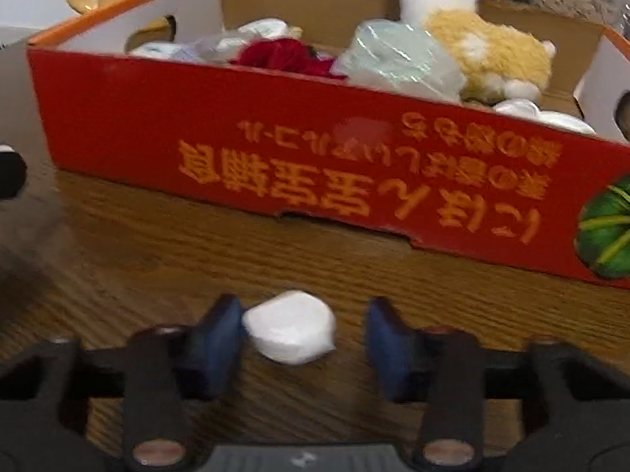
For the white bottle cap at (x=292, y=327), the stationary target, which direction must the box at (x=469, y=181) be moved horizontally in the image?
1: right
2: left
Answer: 2: left
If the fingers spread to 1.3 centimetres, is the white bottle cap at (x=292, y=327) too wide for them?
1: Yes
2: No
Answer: 1: Yes
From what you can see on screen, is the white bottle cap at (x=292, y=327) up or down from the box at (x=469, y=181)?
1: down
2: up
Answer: 1: down
